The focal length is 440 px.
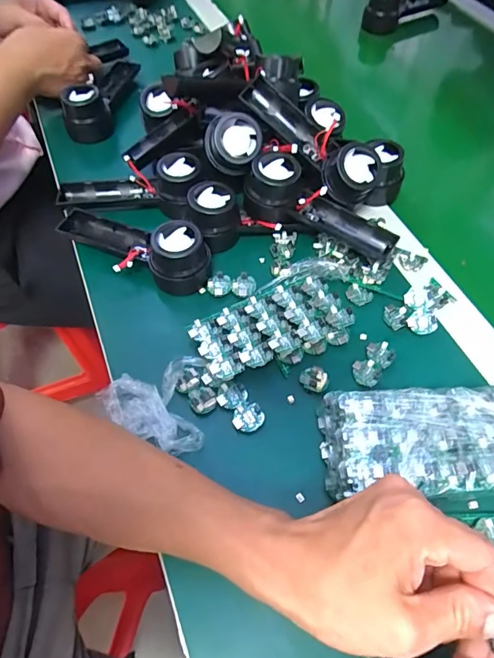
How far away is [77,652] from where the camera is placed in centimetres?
43.3

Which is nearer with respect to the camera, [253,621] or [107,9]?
[253,621]

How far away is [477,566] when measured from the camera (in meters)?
0.22

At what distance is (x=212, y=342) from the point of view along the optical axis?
377 mm

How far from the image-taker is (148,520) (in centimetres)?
26.8

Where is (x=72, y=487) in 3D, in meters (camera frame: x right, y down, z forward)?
(-0.110, 0.100, 0.277)

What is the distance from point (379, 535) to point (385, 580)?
0.02 meters

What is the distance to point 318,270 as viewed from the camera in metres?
0.43

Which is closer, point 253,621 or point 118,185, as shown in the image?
point 253,621

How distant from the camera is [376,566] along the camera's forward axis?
0.709 feet

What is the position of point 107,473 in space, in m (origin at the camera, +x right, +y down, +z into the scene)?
(-0.089, 0.092, 0.278)

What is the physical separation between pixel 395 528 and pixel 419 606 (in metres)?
0.04

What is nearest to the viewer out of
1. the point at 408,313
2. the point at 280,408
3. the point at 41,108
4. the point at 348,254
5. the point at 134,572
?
the point at 280,408

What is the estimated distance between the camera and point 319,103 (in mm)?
475

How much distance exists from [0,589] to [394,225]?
534mm

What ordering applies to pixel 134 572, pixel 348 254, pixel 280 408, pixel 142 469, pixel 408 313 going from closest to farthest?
pixel 142 469 < pixel 280 408 < pixel 408 313 < pixel 348 254 < pixel 134 572

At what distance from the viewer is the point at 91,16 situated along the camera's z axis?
2.302ft

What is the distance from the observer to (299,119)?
0.44m

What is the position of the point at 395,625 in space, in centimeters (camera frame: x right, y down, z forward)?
(7.1, 14.2, 20.9)

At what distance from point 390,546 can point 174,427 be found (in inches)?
7.21

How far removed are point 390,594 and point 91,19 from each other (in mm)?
850

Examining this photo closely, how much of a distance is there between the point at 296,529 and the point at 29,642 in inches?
12.66

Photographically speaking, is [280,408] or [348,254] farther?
[348,254]
